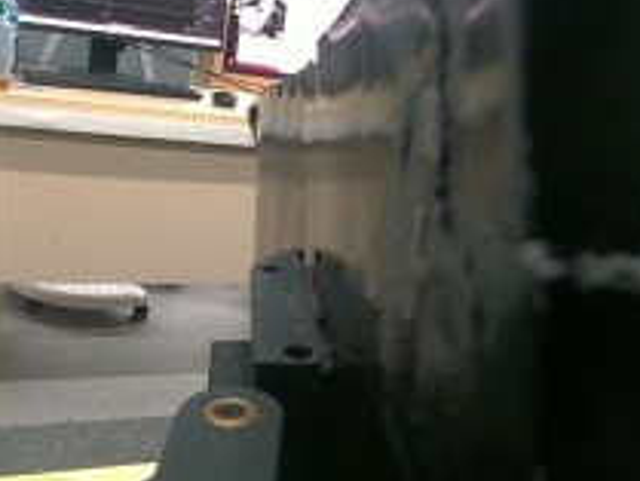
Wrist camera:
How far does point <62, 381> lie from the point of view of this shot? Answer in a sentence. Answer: Along the camera's viewing axis, point <62, 381> is 1.6 m out.
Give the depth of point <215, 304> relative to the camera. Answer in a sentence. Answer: Point <215, 304> is at a depth of 2.3 m.
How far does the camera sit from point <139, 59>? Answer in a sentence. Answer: The range from the camera to point <139, 59> is 1.8 m.
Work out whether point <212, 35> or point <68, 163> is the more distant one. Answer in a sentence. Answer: In terms of distance to the camera, between point <212, 35> and point <68, 163> the larger belongs to point <212, 35>.
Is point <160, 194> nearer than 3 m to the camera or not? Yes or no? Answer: yes
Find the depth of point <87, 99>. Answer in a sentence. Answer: Seen from the camera, point <87, 99> lies at a depth of 1.4 m.
